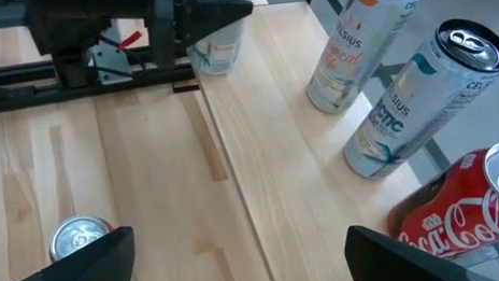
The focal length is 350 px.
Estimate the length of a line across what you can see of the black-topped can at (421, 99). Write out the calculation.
Real size ≈ 5.2 cm
Edge pixels: (397, 77), (446, 122)
Apparent size = sqrt((446 - 397)^2 + (122 - 77)^2) = 67 px
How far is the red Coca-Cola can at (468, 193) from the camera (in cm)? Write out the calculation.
Real size ≈ 6.4 cm
Edge pixels: (457, 161), (487, 243)
Apparent size = sqrt((487 - 457)^2 + (243 - 161)^2) = 87 px
Distance = focal length * real size / apparent size = 350 * 6.4 / 87 = 25.7 cm
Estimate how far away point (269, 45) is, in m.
0.454
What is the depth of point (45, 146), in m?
0.511
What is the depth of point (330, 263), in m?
0.323
